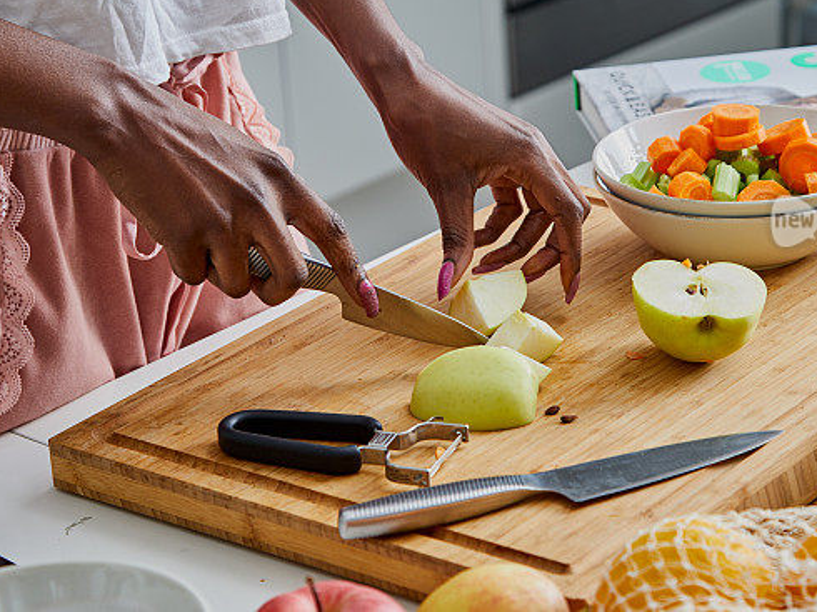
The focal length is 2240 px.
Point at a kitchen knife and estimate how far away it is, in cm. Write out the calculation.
Pixel: (539, 484)
Opposite edges: (339, 524), (776, 434)
Span in the image = √((776 − 339)² + (524 − 434)²) = 446 px
Physical span ≈ 22.9 cm
Distance from the camera = focal length × physical span / span in the image = 2240 × 22.9 / 446 = 115.0 cm
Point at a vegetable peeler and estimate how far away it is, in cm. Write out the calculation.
Pixel: (332, 459)
Opposite edges: (219, 436), (466, 439)
Span in the image = √((466 − 219)² + (439 − 436)²) = 247 px
Physical span ≈ 13.4 cm
Distance from the camera = focal length × physical span / span in the image = 2240 × 13.4 / 247 = 121.5 cm
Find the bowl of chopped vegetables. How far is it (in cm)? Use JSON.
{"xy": [741, 160], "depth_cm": 144.4}
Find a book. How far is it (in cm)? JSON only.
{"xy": [802, 80], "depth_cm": 168.4}
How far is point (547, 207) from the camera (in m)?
1.399
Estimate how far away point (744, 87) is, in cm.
166.9
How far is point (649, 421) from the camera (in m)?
1.247
